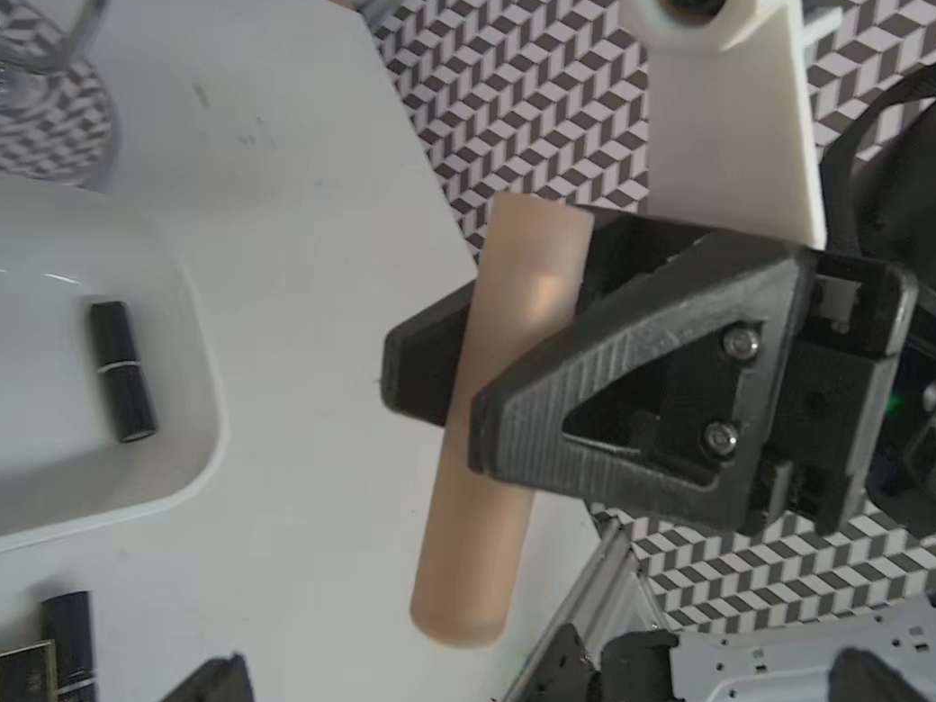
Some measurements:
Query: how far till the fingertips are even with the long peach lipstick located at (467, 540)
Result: roughly 1.0 inches
